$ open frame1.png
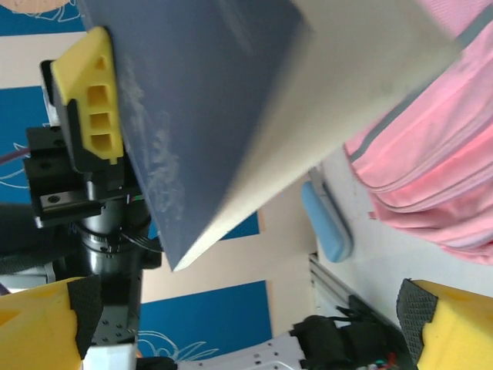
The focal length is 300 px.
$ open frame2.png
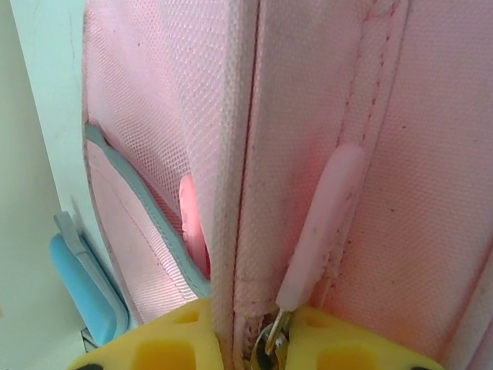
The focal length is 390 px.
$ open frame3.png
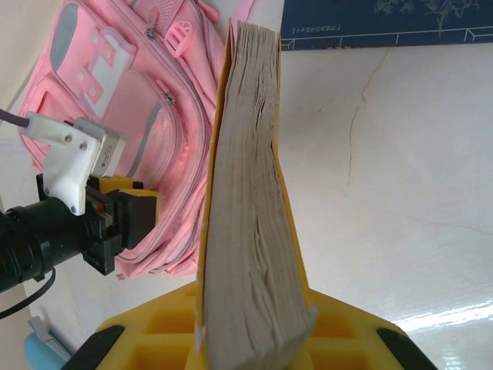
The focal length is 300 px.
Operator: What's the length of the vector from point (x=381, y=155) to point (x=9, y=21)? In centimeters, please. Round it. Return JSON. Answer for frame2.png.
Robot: {"value_cm": 74}
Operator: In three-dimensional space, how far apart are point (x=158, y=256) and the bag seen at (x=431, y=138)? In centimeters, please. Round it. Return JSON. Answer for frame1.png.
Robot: {"value_cm": 25}
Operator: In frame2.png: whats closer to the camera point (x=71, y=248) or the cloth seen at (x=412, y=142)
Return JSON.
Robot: {"value": "cloth seen at (x=412, y=142)"}
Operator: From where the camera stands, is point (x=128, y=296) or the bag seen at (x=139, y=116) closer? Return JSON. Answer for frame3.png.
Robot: {"value": "bag seen at (x=139, y=116)"}
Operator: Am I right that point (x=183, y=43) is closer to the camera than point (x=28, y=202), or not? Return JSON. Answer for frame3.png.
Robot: {"value": true}
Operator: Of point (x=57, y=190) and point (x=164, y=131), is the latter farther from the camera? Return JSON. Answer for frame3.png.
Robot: {"value": true}
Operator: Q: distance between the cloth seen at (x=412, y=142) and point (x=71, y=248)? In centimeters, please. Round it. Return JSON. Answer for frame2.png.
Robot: {"value_cm": 56}
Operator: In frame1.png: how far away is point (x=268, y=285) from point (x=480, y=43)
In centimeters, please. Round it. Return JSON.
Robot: {"value_cm": 69}
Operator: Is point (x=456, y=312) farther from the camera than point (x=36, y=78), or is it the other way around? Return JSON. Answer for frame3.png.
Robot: {"value": "point (x=36, y=78)"}
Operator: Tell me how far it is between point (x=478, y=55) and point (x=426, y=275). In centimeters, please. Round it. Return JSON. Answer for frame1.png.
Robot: {"value_cm": 28}
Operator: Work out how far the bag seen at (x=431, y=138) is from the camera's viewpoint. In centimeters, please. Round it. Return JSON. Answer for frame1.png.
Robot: {"value_cm": 24}
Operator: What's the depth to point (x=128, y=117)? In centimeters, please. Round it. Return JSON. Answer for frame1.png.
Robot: {"value_cm": 15}
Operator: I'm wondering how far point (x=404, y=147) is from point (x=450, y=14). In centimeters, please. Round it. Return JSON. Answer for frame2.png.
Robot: {"value_cm": 3}
